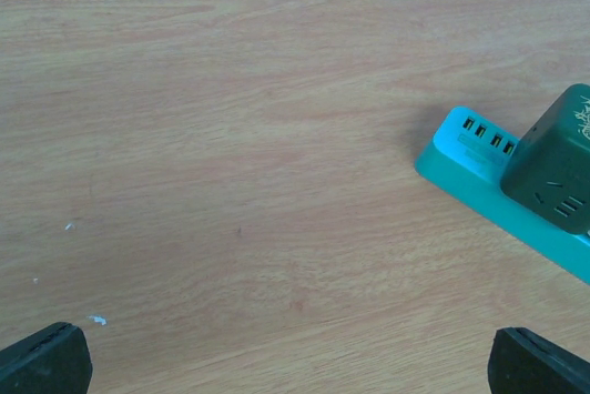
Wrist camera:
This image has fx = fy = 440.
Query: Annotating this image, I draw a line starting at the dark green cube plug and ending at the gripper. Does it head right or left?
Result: left
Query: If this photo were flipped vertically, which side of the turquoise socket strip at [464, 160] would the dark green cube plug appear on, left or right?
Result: right
